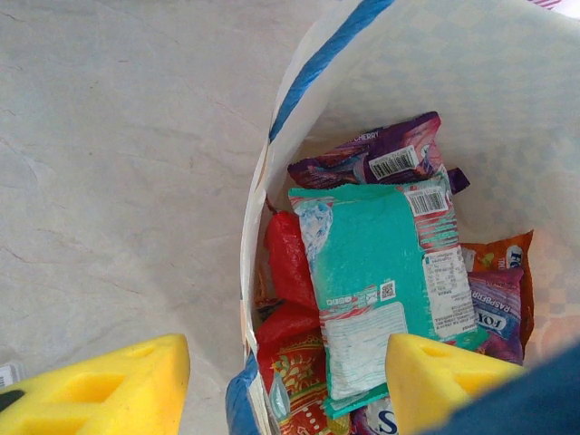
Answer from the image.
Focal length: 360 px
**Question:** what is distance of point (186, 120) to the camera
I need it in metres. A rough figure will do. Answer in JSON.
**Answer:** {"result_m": 0.38}

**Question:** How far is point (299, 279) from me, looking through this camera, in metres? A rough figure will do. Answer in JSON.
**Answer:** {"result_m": 0.24}

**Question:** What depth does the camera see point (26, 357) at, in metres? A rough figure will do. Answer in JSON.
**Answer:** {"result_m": 0.31}

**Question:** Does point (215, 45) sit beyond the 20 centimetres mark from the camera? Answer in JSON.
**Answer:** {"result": true}

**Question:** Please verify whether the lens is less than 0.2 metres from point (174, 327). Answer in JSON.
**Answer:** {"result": false}

